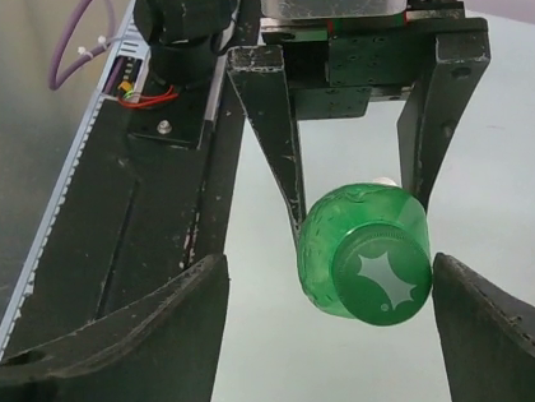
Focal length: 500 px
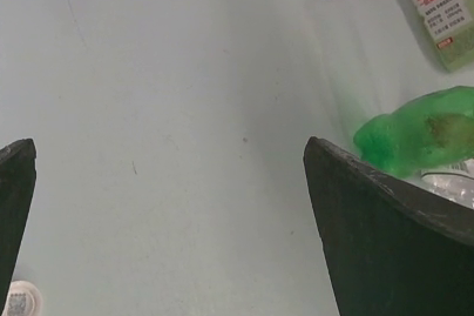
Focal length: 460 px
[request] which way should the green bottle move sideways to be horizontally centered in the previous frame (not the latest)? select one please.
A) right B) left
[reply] B
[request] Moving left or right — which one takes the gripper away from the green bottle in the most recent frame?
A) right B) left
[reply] B
